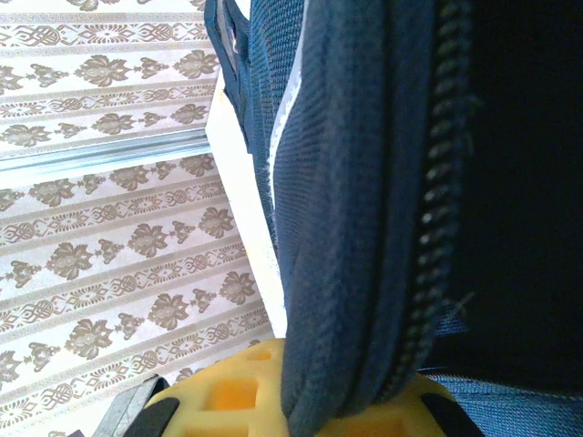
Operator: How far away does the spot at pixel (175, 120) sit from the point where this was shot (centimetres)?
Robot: Roughly 68.5 centimetres.
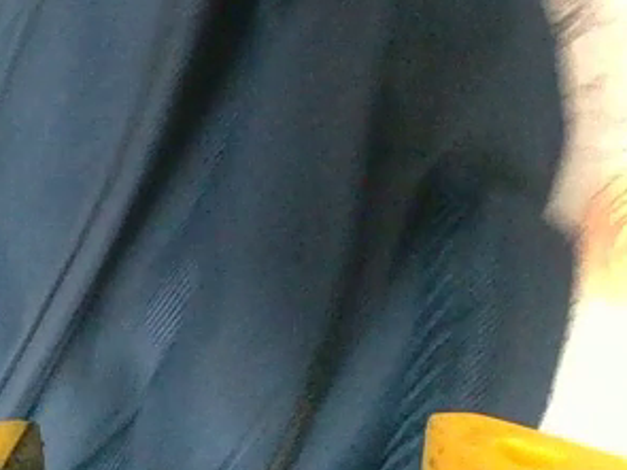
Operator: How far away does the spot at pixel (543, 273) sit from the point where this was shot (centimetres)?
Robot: Roughly 16.4 centimetres.
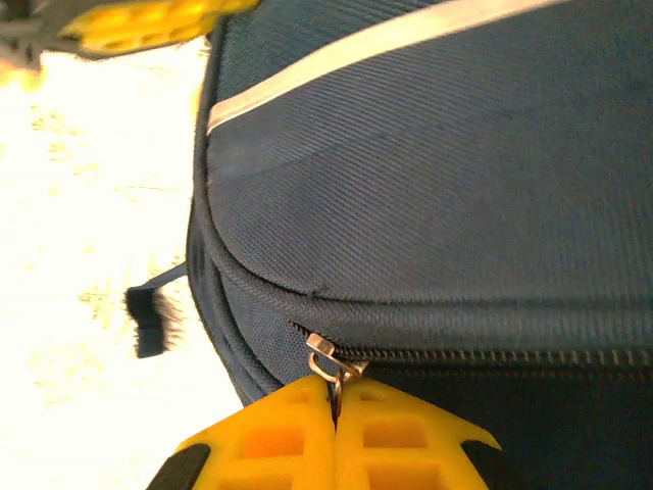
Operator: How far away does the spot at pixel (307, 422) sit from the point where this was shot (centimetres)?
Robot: Roughly 7.0 centimetres.
